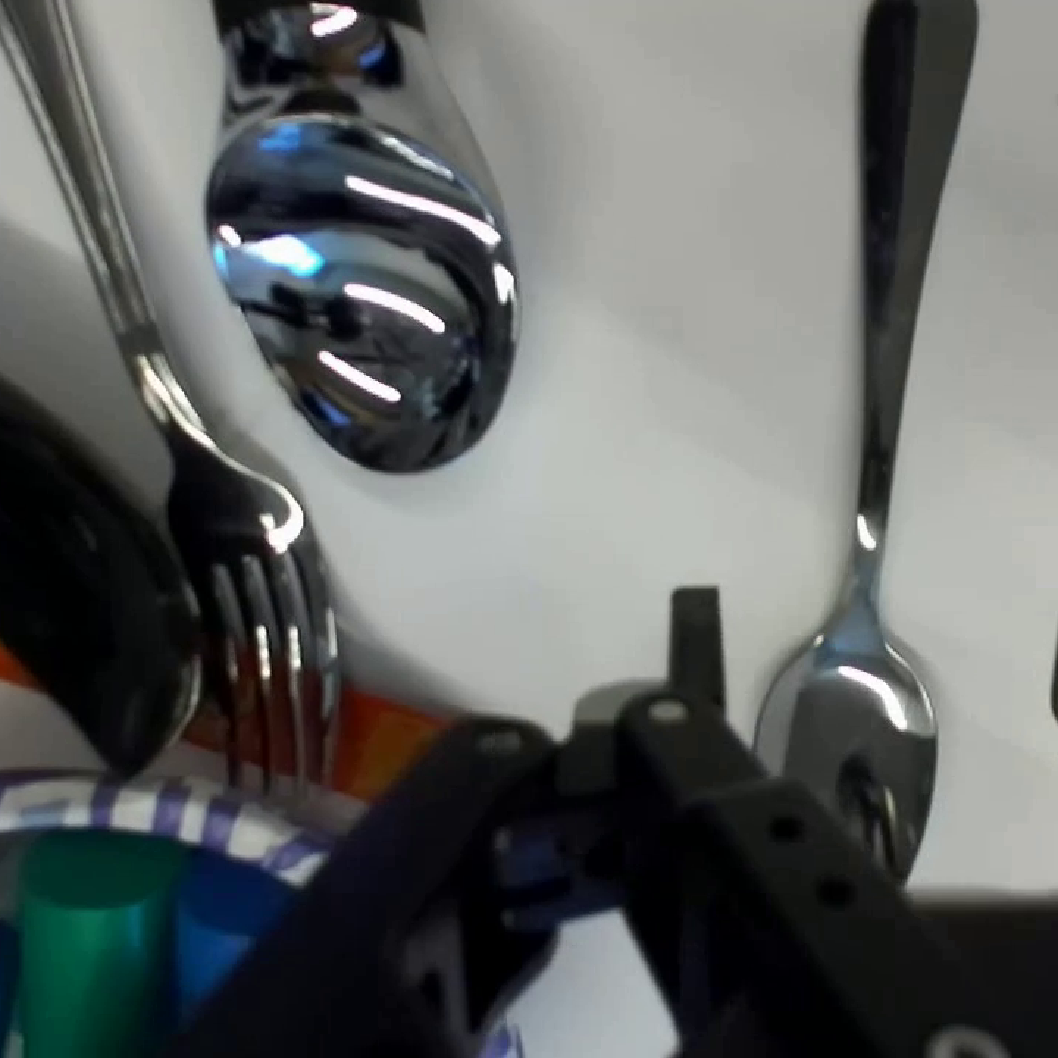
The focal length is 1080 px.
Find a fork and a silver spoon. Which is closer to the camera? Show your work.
Fork: at (235, 512), depth ≈ 20.5 cm
Silver spoon: at (360, 240), depth ≈ 16.2 cm
Comparison: 16.2 < 20.5
Answer: silver spoon
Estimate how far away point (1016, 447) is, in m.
0.207
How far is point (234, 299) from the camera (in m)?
0.171
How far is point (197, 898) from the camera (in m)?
0.210
